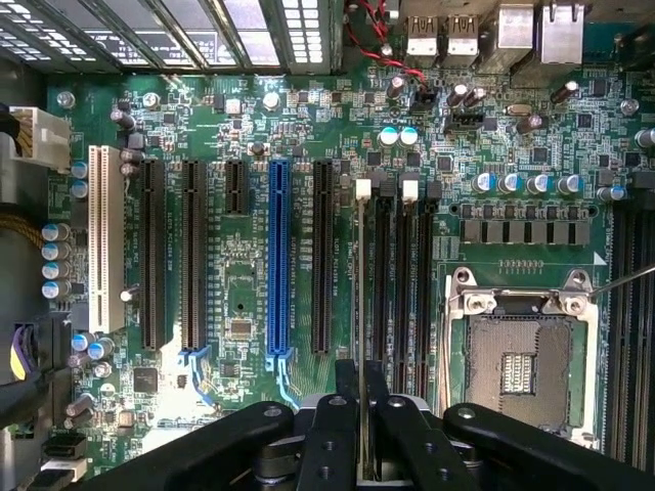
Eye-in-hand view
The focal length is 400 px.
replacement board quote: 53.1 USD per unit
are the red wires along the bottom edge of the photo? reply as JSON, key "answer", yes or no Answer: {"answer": "no"}
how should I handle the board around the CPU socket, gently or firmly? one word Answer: Gently
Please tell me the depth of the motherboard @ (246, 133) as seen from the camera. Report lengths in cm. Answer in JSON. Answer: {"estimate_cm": 19.4}
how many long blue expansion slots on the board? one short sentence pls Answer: There is one long blue slot.
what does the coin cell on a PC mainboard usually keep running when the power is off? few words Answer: The real-time clock
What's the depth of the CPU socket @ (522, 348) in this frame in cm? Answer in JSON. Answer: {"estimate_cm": 19.3}
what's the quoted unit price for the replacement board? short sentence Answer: The quoted price is 53.1 USD per unit.
